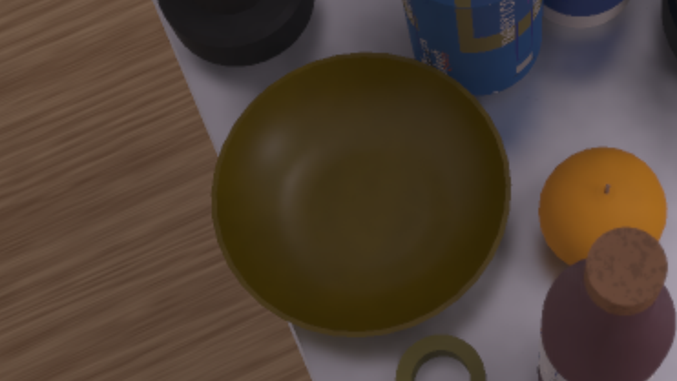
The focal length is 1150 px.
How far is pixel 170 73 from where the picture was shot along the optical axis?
1.420 metres

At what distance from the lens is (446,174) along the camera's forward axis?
0.674 metres

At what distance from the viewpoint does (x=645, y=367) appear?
0.484 m

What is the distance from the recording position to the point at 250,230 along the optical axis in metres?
0.666

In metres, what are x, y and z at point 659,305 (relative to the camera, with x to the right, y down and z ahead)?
(0.134, 0.048, 0.470)

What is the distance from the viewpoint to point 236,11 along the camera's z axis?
69.3 centimetres

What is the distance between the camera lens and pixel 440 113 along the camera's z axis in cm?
67.2

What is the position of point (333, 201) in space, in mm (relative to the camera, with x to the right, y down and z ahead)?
(-3, 7, 682)

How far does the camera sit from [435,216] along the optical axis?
669 millimetres

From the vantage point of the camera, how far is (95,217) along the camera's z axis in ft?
4.508

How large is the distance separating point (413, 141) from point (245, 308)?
66.5 centimetres
